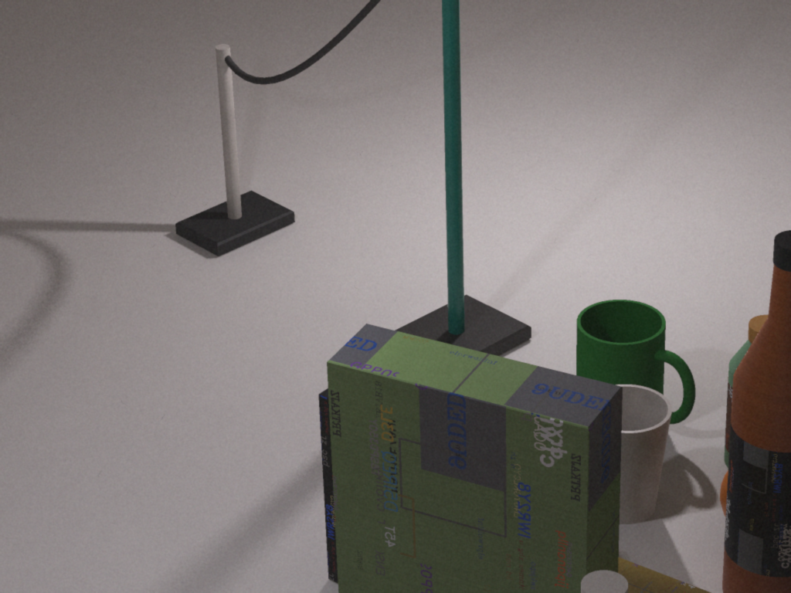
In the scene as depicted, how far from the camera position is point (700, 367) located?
2.014 meters

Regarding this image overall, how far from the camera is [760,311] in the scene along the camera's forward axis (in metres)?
2.095

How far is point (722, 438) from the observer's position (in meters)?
1.916

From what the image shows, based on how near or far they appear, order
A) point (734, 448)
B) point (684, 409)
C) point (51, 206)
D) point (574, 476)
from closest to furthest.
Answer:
point (574, 476) < point (734, 448) < point (684, 409) < point (51, 206)

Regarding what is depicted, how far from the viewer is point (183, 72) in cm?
258.6

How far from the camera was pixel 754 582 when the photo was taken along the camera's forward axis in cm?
169.5

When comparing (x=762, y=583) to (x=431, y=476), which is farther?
(x=762, y=583)

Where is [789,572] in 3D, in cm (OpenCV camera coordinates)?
(28.9, 20.2, 168.3)

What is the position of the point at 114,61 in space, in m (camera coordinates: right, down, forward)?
(-0.320, -0.268, 2.619)

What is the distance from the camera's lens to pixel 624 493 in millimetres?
1796

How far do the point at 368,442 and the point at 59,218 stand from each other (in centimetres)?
84.2

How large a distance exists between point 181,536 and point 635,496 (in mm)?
360

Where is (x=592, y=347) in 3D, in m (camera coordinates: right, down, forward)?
(0.160, 0.041, 1.875)

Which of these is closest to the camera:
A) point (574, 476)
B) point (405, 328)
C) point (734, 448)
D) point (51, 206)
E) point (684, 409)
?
point (574, 476)

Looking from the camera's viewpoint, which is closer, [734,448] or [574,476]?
[574,476]

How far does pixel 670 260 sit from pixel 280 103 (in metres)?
0.537

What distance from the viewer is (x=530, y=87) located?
99.44 inches

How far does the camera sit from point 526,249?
2209mm

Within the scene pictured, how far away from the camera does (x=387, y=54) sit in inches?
102.92

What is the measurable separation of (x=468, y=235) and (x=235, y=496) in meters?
0.476

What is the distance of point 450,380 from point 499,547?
120 mm

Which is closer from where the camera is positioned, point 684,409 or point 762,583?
point 762,583

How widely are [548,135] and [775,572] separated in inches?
32.87
